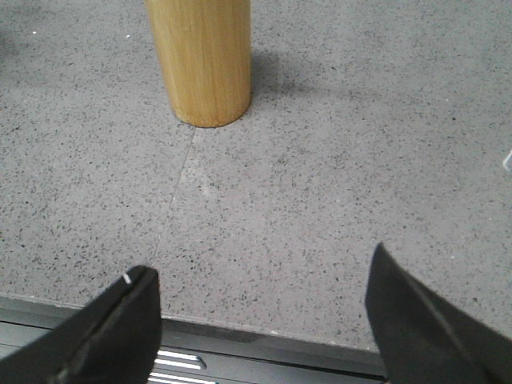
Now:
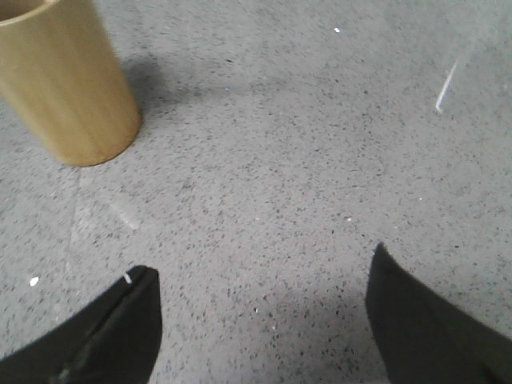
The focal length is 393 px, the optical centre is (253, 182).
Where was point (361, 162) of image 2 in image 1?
[440, 175]
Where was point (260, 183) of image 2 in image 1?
[345, 173]
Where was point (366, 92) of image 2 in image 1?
[454, 118]
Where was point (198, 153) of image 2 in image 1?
[294, 137]
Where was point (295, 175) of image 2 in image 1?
[378, 173]
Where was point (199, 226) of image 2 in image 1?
[287, 195]
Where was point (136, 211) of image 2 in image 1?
[235, 171]
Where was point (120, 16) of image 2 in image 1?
hidden
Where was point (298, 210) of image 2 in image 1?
[376, 202]
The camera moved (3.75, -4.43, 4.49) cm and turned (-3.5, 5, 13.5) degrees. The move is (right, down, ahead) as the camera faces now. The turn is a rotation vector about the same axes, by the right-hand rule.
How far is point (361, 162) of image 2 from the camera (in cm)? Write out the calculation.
Match in image 1: (440, 175)
Lens distortion: small
With the camera's turn undone = (440, 175) rotated by (3.5, -5, -13.5) degrees = (392, 114)
Disparity in y = 114 - 162 = -48 px
Pixels from centre = 114 - 182 = -68 px
Depth = (focal length * move down - pixels from centre * move ahead) / disparity = (393 * (-4.43) - (-68) * 4.49) / (-48) = (-1740.99 - (-305.32)) / (-48) = -1435.67 / (-48) = 29.9 cm
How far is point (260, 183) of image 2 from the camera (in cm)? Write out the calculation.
Match in image 1: (345, 173)
Lens distortion: small
With the camera's turn undone = (345, 173) rotated by (3.5, -5, -13.5) degrees = (303, 132)
Disparity in y = 132 - 183 = -51 px
Pixels from centre = 132 - 182 = -50 px
Depth = (focal length * move down - pixels from centre * move ahead) / disparity = (393 * (-4.43) - (-50) * 4.49) / (-51) = (-1740.99 - (-224.5)) / (-51) = -1516.49 / (-51) = 29.7 cm
